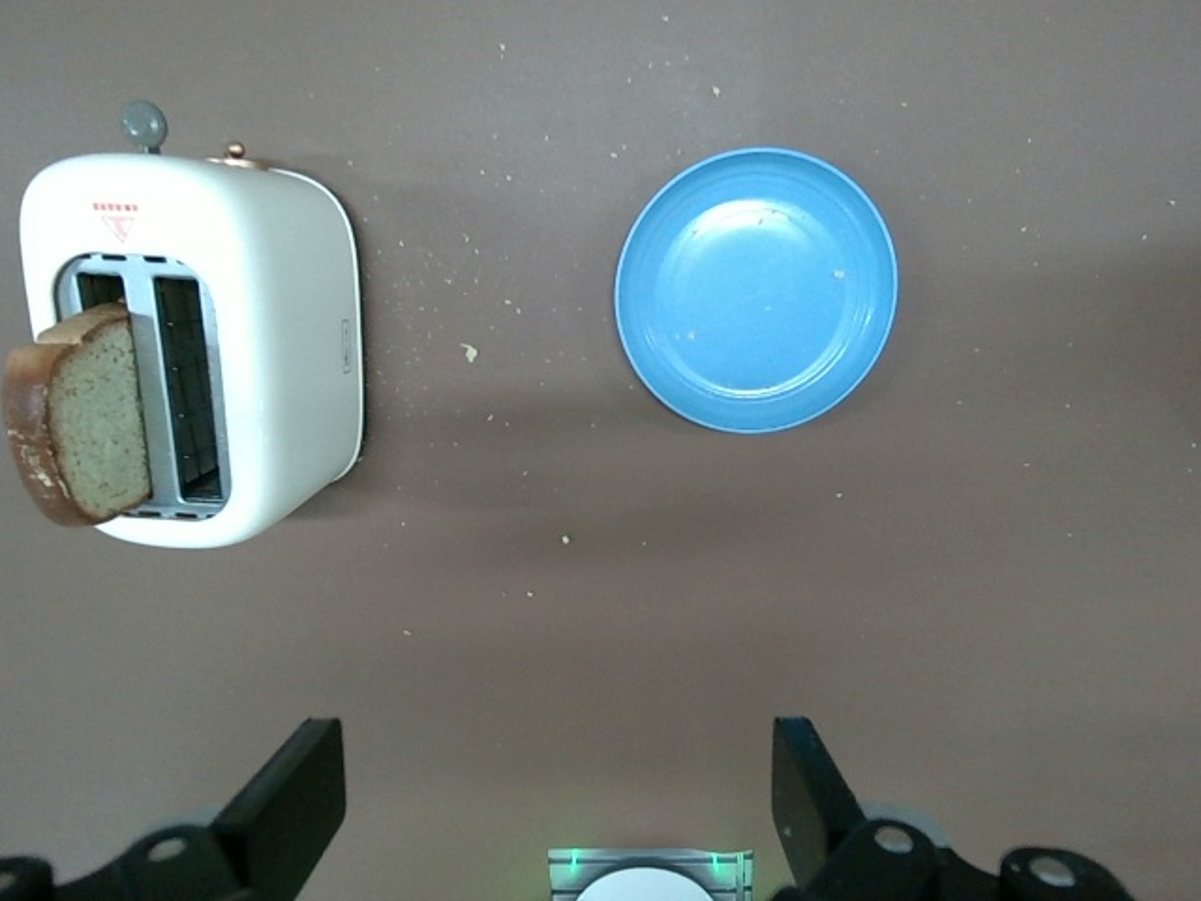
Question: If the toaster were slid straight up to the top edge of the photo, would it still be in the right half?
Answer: no

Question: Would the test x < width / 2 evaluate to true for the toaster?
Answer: yes

